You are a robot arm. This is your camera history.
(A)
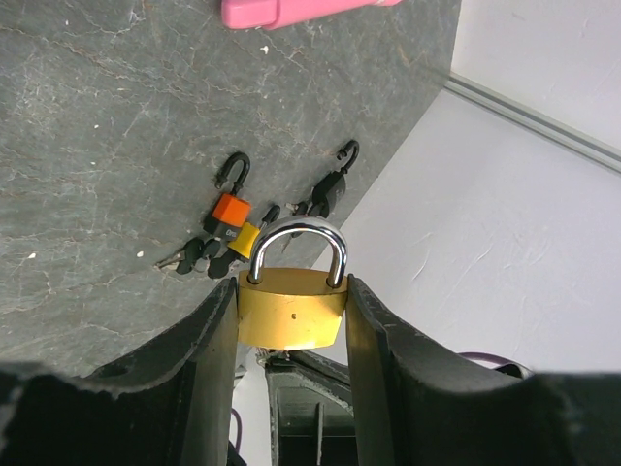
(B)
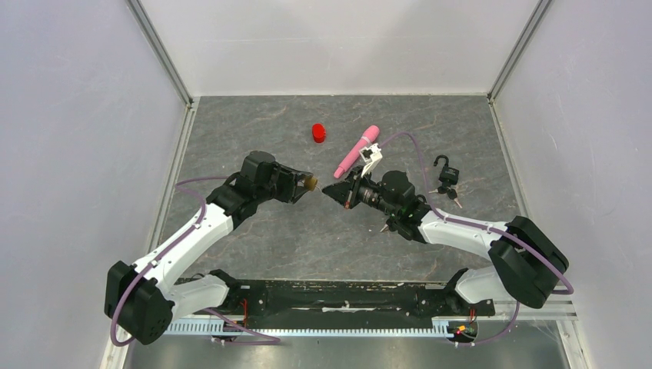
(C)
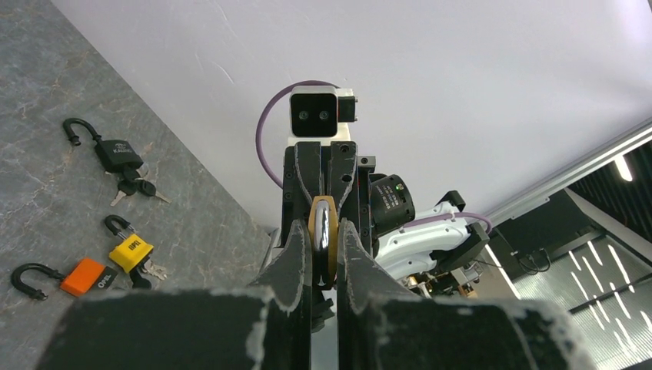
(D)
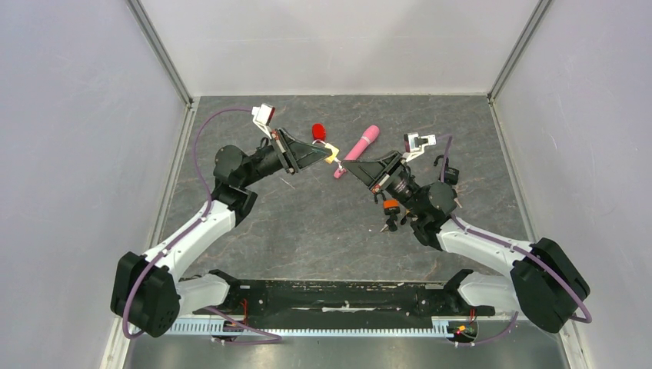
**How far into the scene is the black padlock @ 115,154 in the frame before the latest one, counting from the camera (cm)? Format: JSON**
{"answer_cm": 51.9}

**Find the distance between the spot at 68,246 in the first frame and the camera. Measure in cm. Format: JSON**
{"answer_cm": 29.0}

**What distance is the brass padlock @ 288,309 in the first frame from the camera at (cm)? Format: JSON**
{"answer_cm": 14.2}

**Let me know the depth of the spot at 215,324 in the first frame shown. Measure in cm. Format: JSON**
{"answer_cm": 9.8}

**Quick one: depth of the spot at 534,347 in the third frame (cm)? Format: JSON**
{"answer_cm": 3.0}

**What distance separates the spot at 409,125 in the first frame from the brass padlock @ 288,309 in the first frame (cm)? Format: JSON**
{"answer_cm": 72.4}

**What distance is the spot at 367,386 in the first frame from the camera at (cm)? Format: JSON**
{"answer_cm": 9.1}

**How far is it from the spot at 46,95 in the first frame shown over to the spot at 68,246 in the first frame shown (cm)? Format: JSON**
{"answer_cm": 11.2}

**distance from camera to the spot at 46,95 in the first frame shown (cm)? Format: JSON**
{"answer_cm": 22.0}

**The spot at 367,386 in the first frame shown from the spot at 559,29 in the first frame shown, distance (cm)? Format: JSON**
{"answer_cm": 71.6}

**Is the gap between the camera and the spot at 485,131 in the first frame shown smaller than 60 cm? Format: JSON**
{"answer": false}

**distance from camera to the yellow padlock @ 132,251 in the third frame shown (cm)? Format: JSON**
{"answer_cm": 44.5}

